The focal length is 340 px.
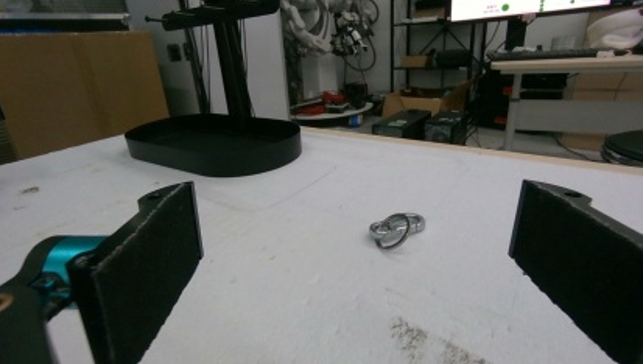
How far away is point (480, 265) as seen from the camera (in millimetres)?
217

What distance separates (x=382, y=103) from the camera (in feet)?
10.996

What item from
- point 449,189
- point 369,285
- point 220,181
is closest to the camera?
point 369,285

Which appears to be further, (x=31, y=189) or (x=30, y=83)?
(x=30, y=83)

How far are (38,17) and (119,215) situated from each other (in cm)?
205.4

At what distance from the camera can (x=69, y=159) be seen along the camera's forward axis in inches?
20.11

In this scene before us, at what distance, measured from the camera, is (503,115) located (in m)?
2.560

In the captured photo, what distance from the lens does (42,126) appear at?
1.636m

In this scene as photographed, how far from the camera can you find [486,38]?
2785mm

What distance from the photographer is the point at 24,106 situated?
1.574m

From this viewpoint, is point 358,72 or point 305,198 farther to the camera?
point 358,72

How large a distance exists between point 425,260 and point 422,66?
10.468 feet

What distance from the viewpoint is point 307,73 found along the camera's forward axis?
331.4cm

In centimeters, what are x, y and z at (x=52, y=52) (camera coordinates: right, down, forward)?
(-127.9, -61.8, 158.3)

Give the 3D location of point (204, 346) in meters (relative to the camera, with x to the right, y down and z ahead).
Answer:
(-0.061, 0.086, 0.175)

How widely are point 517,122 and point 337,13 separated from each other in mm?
2189

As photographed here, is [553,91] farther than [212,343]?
Yes

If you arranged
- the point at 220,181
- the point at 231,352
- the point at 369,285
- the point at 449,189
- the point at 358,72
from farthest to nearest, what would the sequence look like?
1. the point at 358,72
2. the point at 220,181
3. the point at 449,189
4. the point at 369,285
5. the point at 231,352

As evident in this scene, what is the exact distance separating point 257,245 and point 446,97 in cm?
243.7

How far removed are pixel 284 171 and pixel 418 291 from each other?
0.234m

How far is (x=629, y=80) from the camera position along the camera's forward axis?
1.869 metres

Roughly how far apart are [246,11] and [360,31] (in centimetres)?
315.1

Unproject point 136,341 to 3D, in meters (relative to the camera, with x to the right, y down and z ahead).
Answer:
(-0.035, 0.030, 0.064)
